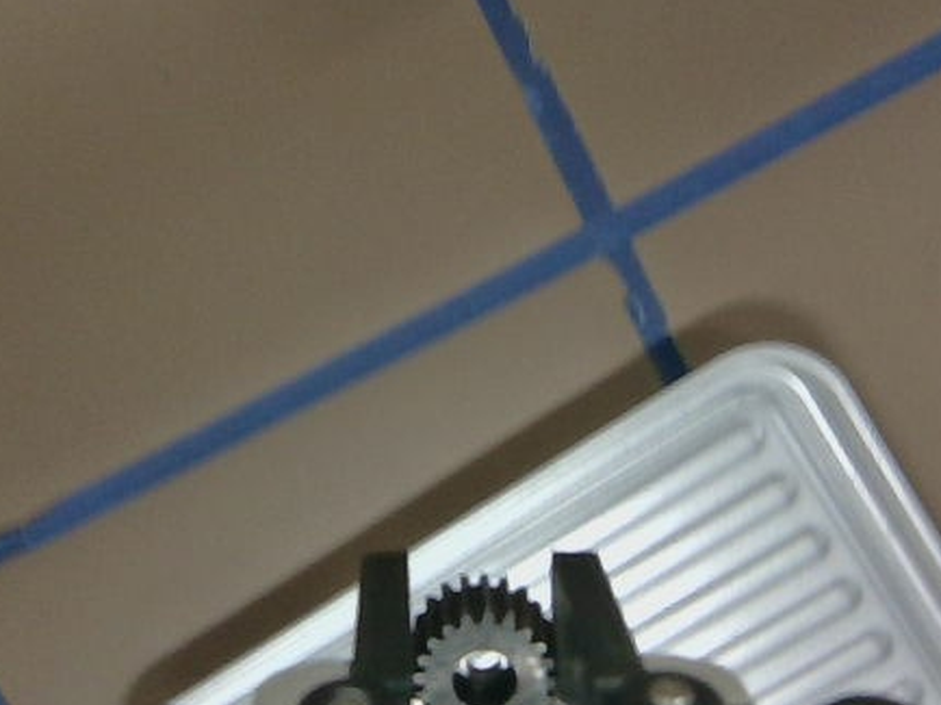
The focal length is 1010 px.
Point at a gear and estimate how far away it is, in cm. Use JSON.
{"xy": [480, 634], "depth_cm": 13.5}
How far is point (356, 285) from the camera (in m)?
0.297
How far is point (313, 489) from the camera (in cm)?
30.7
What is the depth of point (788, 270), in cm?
29.4
